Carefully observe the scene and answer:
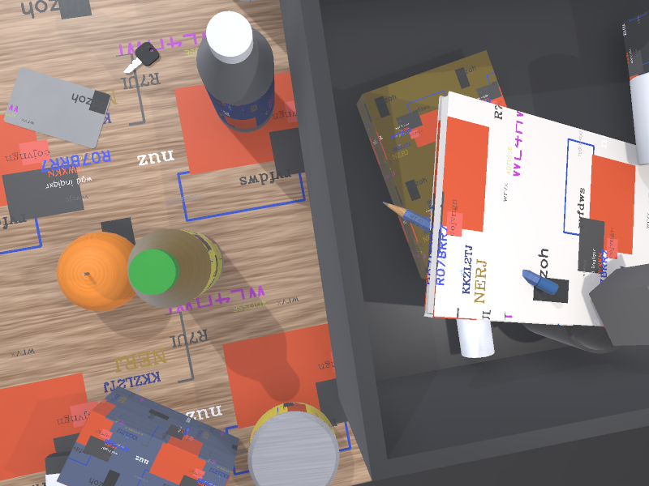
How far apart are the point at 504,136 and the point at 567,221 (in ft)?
0.284

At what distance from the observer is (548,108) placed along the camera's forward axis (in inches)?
20.02

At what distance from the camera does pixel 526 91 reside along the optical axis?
0.506 metres

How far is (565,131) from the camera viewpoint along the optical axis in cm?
38.2

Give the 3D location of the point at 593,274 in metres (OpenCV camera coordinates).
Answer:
(0.212, 0.025, 0.388)

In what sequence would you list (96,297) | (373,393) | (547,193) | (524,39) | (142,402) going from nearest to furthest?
(373,393) → (547,193) → (96,297) → (142,402) → (524,39)

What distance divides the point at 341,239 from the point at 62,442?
0.353 m

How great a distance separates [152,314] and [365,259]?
21.3 centimetres

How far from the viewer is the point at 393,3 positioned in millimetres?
493

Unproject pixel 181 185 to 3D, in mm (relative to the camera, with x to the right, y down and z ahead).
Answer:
(-138, -56, 475)

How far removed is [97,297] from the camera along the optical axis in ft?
1.347

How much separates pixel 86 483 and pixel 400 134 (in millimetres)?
401

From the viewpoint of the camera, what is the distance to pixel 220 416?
1.571 ft

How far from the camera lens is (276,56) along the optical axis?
19.07 inches

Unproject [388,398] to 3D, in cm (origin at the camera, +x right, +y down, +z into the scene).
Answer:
(5.6, 13.8, 43.5)

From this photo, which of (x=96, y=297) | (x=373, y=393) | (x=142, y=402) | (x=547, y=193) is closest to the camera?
(x=373, y=393)

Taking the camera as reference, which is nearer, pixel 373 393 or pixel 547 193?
pixel 373 393

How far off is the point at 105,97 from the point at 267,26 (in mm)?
170

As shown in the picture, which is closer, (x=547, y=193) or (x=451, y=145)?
(x=451, y=145)

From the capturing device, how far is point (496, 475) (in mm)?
1143

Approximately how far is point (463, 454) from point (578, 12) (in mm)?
457

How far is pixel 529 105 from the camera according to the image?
1.662 feet
